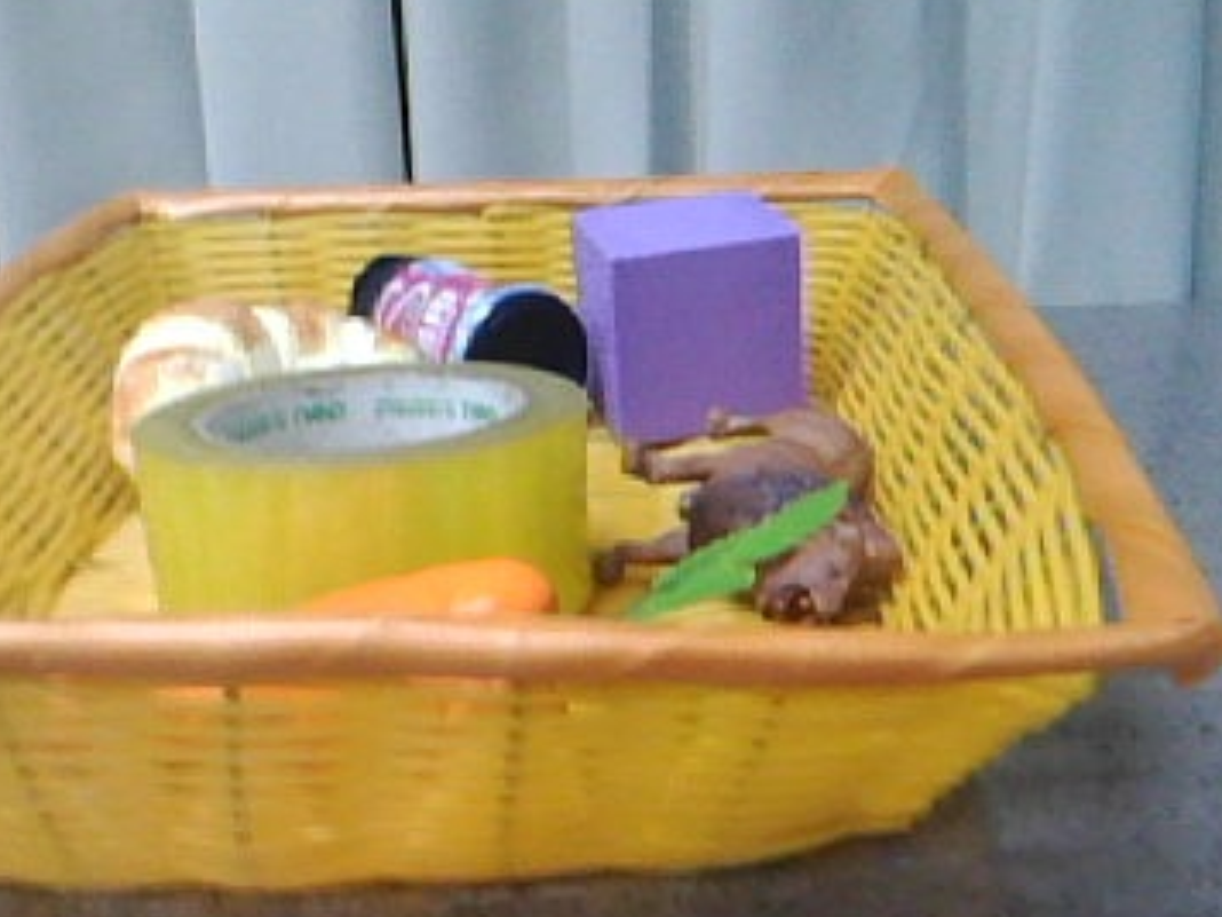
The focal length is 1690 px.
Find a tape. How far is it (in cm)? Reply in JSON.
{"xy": [293, 489], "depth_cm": 36.5}
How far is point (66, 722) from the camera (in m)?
0.280
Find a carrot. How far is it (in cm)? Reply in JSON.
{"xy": [482, 585], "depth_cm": 31.8}
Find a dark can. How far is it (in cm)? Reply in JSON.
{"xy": [437, 307], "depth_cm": 53.5}
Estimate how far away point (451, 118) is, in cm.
72.1
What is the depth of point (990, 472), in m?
0.367
